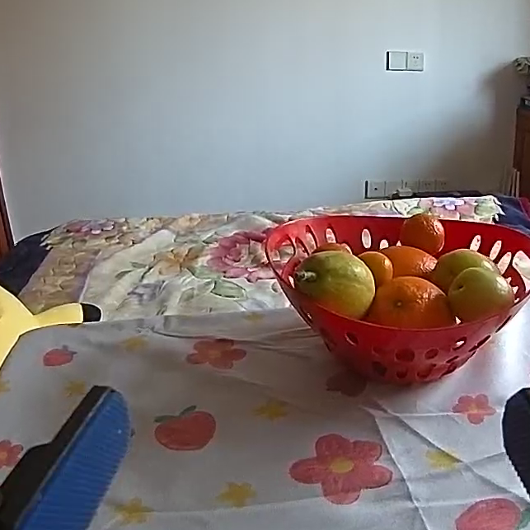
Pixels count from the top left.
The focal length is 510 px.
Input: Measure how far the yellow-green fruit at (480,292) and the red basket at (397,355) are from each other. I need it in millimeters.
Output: Roughly 79 millimetres.
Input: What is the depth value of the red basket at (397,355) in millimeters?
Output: About 365 millimetres from the camera.
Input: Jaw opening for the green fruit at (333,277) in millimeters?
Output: That'd be about 59 millimetres.
